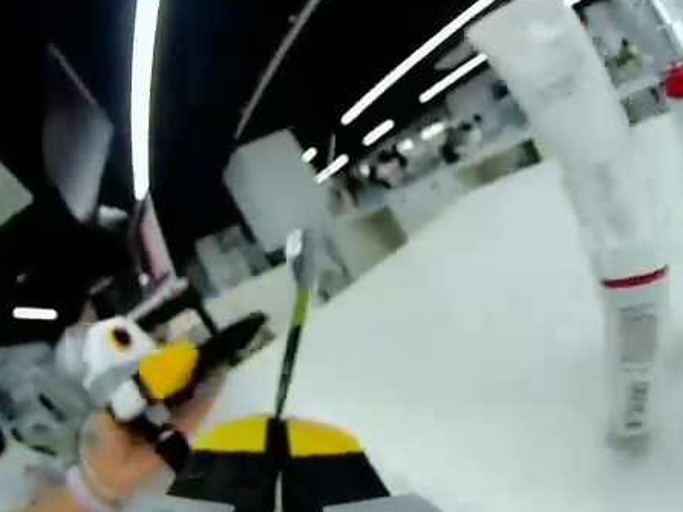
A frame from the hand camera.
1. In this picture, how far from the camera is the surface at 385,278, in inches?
around 23.3 in
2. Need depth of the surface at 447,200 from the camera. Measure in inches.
around 102.6 in
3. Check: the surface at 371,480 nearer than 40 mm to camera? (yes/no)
no
